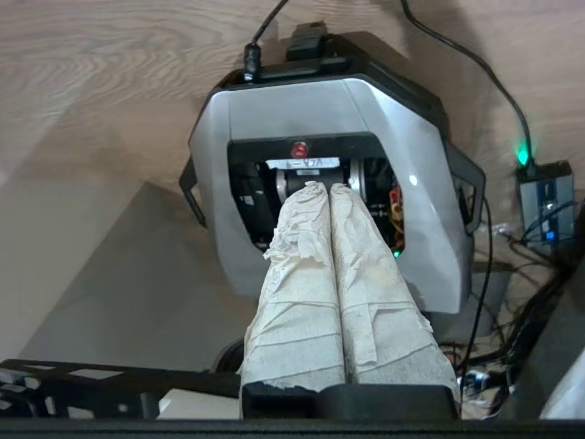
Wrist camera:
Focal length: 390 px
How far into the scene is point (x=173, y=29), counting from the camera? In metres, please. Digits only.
0.818
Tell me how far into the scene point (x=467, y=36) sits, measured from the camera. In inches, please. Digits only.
27.0
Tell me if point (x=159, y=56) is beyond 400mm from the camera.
Yep.
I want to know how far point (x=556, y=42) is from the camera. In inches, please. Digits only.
25.8
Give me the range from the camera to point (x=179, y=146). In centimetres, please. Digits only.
104.4
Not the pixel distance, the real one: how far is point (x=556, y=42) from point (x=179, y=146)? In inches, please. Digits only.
33.2
